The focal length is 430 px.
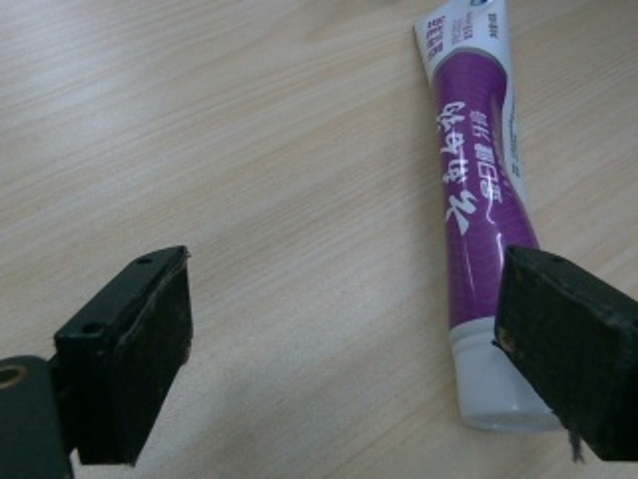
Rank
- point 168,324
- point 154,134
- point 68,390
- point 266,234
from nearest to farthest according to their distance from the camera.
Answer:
point 68,390 → point 168,324 → point 266,234 → point 154,134

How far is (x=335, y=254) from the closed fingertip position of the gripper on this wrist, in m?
0.036

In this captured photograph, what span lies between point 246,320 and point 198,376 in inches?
0.85

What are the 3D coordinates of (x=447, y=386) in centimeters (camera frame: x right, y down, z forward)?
(3.8, 4.3, 12.7)

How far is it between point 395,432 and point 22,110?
19.1 cm

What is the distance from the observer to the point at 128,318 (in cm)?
6.9

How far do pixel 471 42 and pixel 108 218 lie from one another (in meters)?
0.154

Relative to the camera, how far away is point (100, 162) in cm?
16.6

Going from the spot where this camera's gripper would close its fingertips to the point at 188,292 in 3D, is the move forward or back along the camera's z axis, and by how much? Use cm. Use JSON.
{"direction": "back", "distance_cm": 1.8}

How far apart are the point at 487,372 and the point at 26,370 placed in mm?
102

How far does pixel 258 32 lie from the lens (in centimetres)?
21.5

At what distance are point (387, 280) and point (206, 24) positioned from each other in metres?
0.163

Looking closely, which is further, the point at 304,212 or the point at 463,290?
the point at 304,212

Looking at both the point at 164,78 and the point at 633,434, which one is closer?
the point at 633,434

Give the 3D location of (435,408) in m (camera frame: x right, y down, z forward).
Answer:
(0.033, 0.048, 0.124)

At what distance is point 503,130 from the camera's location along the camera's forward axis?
0.156 m

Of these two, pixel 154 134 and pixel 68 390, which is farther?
pixel 154 134

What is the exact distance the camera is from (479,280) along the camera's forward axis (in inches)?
4.87

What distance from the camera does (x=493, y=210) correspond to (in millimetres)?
131

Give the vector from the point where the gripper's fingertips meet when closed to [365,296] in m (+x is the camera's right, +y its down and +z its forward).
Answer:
(0.008, 0.011, 0.027)

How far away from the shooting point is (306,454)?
0.379 feet

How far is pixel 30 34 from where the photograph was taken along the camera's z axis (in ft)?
0.682

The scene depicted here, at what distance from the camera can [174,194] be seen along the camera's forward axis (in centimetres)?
15.9

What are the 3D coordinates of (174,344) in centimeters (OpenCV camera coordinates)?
(-2.9, 2.1, 8.8)

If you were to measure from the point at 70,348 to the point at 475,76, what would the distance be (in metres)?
0.156

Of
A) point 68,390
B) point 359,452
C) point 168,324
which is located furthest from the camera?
point 359,452

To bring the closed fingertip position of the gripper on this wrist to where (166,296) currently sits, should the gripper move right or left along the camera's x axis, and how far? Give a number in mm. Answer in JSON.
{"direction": "left", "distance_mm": 37}
